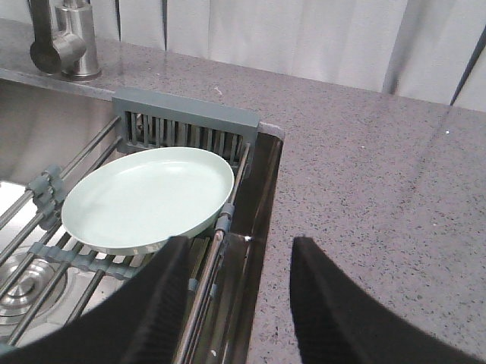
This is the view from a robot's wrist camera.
Would turning the camera to the left make the faucet drift toward the edge of the frame?
no
To slip past the faucet without contact, should the gripper travel along the right or left part of the frame?
right
